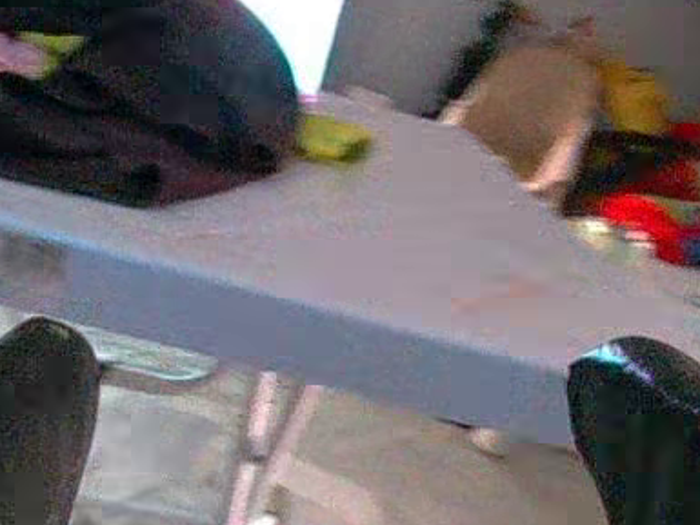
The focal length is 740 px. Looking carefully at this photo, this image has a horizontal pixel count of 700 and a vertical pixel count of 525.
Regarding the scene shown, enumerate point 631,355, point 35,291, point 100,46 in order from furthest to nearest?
point 100,46
point 35,291
point 631,355

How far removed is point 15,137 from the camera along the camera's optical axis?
34.3 centimetres

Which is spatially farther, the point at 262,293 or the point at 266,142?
the point at 266,142

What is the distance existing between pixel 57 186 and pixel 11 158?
0.027m

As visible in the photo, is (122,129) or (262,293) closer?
(262,293)

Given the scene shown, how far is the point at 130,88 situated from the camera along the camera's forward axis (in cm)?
42.8

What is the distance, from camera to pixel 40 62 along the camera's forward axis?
1.629 ft

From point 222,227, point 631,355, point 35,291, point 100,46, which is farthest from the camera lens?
point 100,46

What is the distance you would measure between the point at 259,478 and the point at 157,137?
1.533 ft

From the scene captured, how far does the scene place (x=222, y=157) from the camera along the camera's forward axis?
43.4 cm

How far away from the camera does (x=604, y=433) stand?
0.317ft

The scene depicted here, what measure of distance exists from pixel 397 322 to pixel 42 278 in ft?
0.505

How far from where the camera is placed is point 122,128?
406mm

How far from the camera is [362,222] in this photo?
449mm

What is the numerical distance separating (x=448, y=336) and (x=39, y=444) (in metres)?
0.267

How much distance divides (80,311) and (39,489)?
9.63 inches

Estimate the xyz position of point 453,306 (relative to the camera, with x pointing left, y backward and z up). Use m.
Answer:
(-0.050, -0.370, -0.022)

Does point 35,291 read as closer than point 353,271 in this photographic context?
Yes

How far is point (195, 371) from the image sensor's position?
0.778 metres

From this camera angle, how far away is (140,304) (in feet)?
1.005

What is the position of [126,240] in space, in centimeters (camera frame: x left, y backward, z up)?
(9.7, -31.0, 0.9)

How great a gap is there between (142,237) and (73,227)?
3.0 centimetres

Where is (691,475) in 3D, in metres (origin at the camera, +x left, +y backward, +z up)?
(-0.035, -0.078, -0.022)
